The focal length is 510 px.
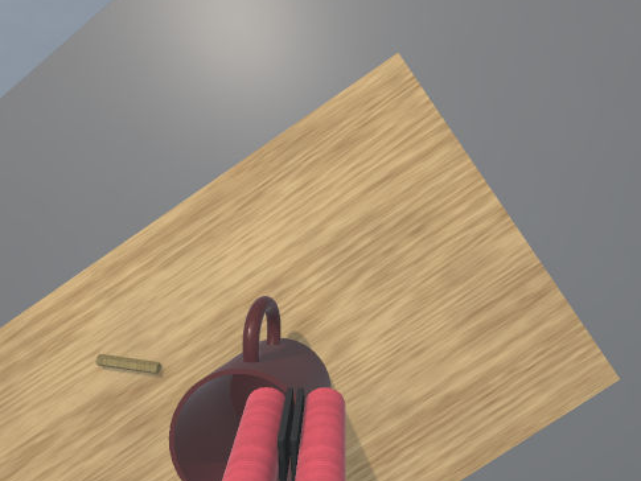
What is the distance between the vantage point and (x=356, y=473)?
38.5 cm

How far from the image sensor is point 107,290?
1.356 feet

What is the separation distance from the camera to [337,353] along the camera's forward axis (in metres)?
0.391

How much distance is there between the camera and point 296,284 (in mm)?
397

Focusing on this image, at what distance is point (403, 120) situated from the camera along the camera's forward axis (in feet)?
1.289

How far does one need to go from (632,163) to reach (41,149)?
45.8 centimetres

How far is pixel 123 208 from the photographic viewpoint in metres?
0.415

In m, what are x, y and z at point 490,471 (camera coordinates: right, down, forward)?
(0.130, 0.176, 0.374)

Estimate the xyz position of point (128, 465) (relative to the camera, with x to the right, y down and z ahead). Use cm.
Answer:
(-15.2, 17.9, 40.5)

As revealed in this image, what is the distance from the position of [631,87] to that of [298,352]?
0.315m

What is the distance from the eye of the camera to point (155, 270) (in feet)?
1.344

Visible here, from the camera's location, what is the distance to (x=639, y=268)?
36.9 cm
